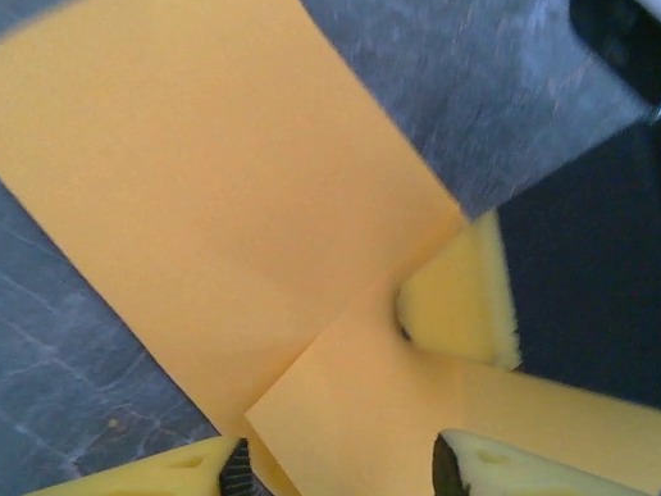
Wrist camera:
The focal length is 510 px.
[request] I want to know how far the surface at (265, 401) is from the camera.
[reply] It's 0.120 meters away.
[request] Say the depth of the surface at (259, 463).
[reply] It's about 0.116 meters away.
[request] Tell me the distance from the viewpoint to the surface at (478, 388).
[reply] I'd say 0.143 meters.
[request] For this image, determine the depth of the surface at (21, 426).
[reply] It's roughly 0.101 meters from the lens.
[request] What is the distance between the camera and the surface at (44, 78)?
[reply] 0.120 meters or so.
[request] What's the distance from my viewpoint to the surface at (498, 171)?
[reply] About 0.166 meters from the camera.
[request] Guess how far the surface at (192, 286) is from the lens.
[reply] Around 0.121 meters.
